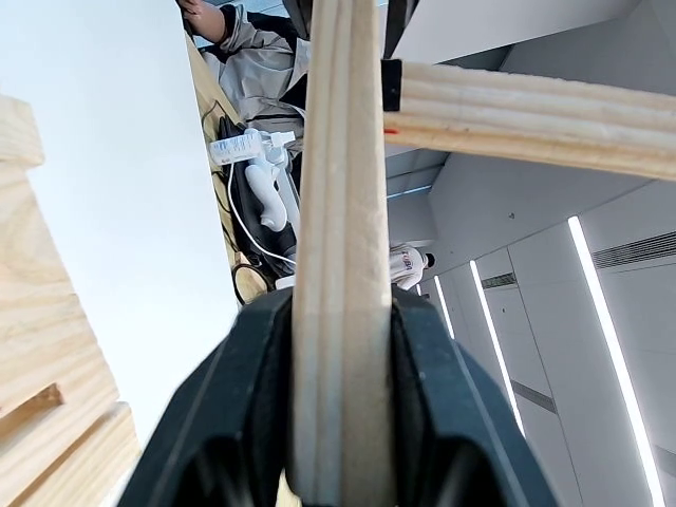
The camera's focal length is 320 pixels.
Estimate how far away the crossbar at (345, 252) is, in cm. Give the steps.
True size ≈ 2.3 cm
Edges: (298, 254), (388, 252)
Size in the image = √((388 - 298)² + (254 - 252)²) = 90 px
Depth = focal length · true size / size in the image = 320 · 2.3 / 90 = 8.2 cm
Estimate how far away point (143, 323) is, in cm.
26.1
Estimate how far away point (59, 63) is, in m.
0.233
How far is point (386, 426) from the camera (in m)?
0.068
